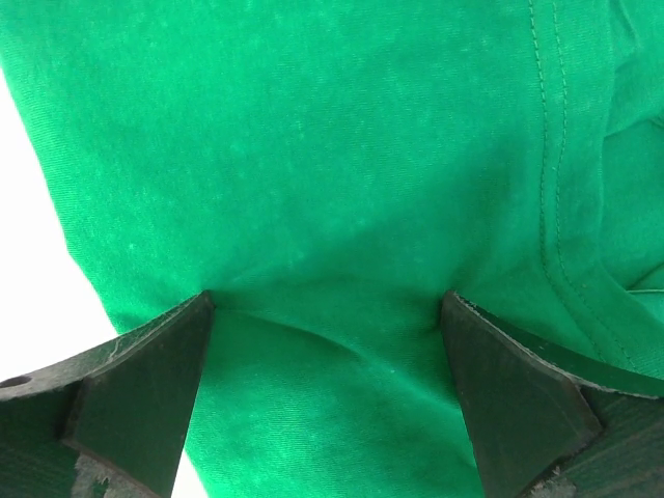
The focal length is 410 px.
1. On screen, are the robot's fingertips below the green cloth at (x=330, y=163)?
Yep.
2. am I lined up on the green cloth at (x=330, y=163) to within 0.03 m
nope
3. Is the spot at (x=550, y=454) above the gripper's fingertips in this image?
Nope.
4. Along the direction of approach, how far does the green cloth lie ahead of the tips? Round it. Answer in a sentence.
In the gripper's forward direction, the gap from the tips to the green cloth measures 0.03 m.
